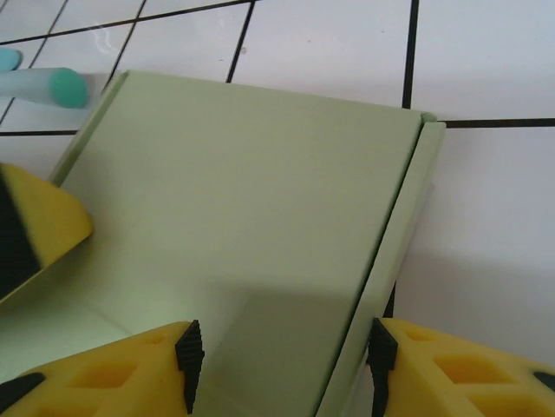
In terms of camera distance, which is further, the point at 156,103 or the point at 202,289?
the point at 156,103

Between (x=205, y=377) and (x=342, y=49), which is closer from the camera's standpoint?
(x=205, y=377)

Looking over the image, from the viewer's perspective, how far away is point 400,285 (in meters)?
0.129

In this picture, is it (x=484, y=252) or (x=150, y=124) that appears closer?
(x=484, y=252)

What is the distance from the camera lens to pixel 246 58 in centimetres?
20.3

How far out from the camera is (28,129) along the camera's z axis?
0.251 metres

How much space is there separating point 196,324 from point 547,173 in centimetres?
13.6

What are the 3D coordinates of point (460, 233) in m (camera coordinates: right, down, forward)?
(0.070, 0.008, 0.129)

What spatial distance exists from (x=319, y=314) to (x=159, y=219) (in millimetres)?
67

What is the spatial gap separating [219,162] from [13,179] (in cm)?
6.4

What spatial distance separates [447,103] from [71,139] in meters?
0.230

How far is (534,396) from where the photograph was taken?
0.180 ft

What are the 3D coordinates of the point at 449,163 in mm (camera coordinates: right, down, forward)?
(71, -20, 141)

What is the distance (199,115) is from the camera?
0.458 feet

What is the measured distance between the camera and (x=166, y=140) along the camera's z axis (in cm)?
14.0

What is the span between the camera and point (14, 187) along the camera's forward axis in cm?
10.4

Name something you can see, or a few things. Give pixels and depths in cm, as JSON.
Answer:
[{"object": "panel", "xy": [243, 191], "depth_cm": 11.7}]

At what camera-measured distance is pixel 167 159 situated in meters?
0.135
